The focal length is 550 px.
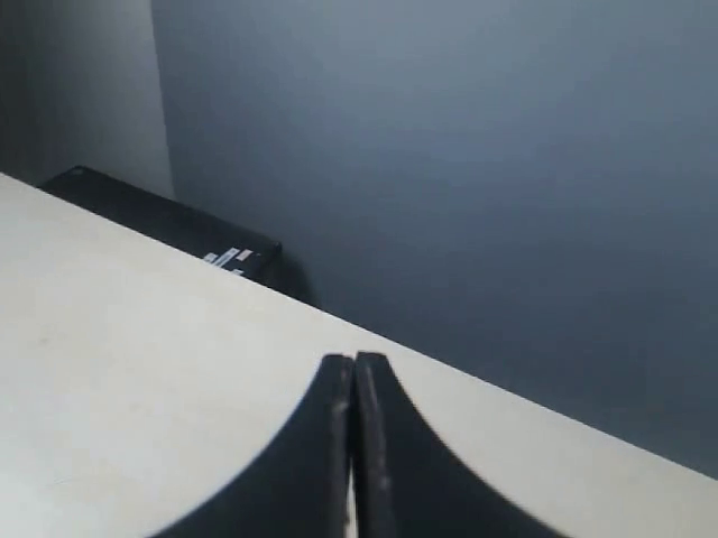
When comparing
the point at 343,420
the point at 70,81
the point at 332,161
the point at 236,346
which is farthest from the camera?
the point at 70,81

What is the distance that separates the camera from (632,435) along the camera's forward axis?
0.889 metres

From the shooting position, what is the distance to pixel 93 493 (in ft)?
1.465

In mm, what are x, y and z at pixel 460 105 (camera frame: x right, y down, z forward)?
(140, -190, 754)

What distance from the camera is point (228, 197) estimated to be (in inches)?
43.05

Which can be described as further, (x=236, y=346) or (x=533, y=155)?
(x=533, y=155)

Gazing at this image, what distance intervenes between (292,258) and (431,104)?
0.453 m

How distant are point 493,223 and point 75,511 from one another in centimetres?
61.8

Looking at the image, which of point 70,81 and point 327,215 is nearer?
point 327,215

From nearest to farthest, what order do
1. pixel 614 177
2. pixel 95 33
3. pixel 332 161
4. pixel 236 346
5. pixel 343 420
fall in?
pixel 343 420 < pixel 236 346 < pixel 614 177 < pixel 332 161 < pixel 95 33

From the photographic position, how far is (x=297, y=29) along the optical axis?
819 mm

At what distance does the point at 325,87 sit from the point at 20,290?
493 mm

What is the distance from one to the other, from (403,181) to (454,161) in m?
0.095

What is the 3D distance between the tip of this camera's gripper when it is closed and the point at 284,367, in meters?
0.470

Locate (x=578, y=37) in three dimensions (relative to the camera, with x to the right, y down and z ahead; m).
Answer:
(0.254, -0.239, 0.641)

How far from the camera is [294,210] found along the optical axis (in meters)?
1.019

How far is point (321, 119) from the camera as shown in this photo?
0.884m

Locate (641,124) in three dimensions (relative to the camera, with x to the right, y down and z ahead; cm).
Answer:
(33.4, -14.2, 65.7)

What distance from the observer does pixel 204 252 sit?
104.9 centimetres

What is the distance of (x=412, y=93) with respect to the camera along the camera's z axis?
2.558ft

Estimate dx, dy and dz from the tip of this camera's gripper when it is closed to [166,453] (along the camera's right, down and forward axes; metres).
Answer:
(-0.164, 0.148, 0.361)

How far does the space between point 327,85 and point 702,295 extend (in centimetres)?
59.4

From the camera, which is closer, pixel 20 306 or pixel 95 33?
pixel 20 306

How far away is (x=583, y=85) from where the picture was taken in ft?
2.181

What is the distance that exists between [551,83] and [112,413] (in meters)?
0.605

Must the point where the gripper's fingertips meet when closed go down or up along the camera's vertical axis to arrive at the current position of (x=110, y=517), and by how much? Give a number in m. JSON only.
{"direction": "down", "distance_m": 0.179}

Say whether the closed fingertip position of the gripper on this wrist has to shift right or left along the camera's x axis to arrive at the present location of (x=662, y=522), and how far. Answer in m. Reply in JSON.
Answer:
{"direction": "right", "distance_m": 0.258}
